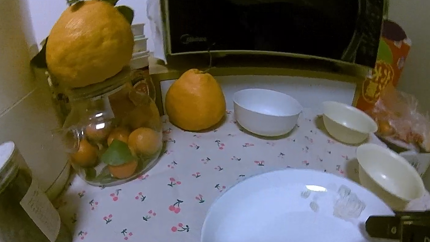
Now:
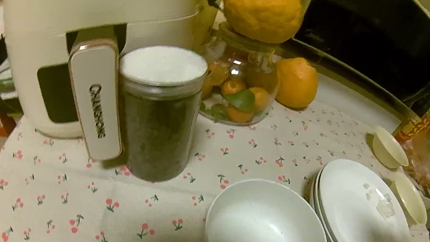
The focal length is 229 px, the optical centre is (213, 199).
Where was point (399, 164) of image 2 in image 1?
[367, 134]
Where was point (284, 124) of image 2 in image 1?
[189, 154]
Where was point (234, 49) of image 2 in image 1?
[82, 105]
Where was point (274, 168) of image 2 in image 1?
[169, 217]
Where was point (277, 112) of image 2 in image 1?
[179, 144]
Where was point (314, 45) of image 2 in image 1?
[199, 48]
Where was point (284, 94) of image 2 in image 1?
[185, 119]
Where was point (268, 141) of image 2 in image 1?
[163, 186]
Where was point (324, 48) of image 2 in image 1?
[210, 45]
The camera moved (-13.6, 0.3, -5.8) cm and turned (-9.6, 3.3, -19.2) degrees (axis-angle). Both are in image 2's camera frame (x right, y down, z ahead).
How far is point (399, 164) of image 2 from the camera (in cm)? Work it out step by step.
In image 1: (367, 134)
Lens distortion: too large to triangulate
Estimated depth ≈ 36.5 cm
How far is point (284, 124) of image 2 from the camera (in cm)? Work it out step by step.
In image 1: (189, 154)
Lens distortion: too large to triangulate
Estimated depth ≈ 34.7 cm
